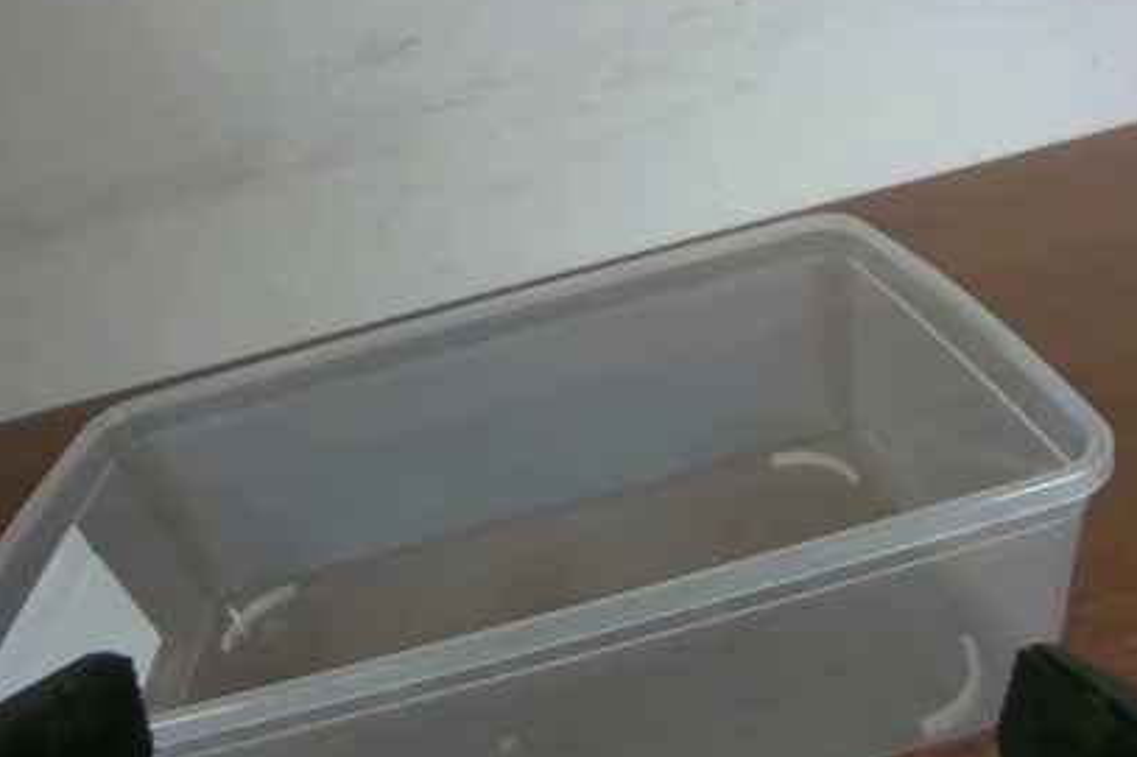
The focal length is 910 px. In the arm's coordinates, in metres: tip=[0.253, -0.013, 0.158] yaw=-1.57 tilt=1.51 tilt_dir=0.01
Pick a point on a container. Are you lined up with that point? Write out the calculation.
Container: pixel (582, 557)
Where the gripper would land if it went straight down: below the image
Offset right in the image ≈ -0.039 m
Offset up in the image ≈ 0.223 m
Image right, in the arm's axes = (cos(yaw), sin(yaw)) = (cos(-1.57), sin(-1.57)) = (0.001, -1.000)
Image up, in the arm's axes = (-sin(yaw), cos(yaw)) = (1.000, 0.001)
Move = offset right · image right + offset up · image up = -0.039 · (0.001, -1.000) + 0.223 · (1.000, 0.001) = (0.223, 0.039) m
Goal = tip + move = (0.253, -0.013) + (0.223, 0.039) = (0.476, 0.026) m
Length of the move = √(0.223² + 0.039²) = 0.226 m
Lined up (within 0.02 m)? 0.226 ≥ 0.02, so no
